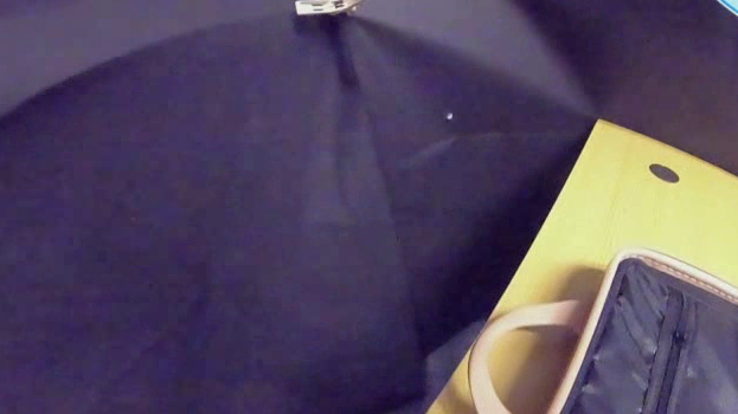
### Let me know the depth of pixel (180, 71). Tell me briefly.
The depth is 14.1 inches.

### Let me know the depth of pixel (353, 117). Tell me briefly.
The depth is 20.0 inches.

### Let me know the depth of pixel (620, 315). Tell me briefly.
The depth is 9.1 inches.

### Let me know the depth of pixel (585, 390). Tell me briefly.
The depth is 7.7 inches.

